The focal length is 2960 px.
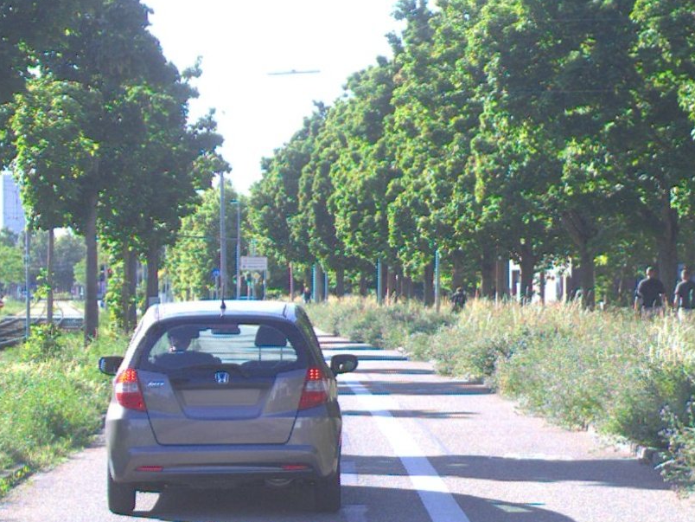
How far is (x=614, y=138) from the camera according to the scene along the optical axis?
225 ft

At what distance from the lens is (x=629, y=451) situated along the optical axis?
28.2 m

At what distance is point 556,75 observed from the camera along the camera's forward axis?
6489 cm

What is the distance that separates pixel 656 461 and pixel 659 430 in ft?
5.36

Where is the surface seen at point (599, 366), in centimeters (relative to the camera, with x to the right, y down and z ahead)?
(301, 126, 3540)

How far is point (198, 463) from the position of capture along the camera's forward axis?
20.1 meters

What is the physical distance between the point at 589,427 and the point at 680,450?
940 centimetres

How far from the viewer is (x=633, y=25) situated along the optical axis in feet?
210

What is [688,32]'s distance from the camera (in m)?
56.1

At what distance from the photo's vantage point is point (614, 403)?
1243 inches

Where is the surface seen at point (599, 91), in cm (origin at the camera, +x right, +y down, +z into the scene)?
(540, -360, 6364)

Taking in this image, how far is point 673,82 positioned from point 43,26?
38.3 m

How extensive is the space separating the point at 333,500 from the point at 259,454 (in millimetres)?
2223

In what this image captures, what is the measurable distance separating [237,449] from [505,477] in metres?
5.02

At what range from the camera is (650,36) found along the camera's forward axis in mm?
63887

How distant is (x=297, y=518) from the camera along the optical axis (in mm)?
20401

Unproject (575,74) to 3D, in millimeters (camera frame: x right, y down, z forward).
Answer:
(4983, -4025, 64888)
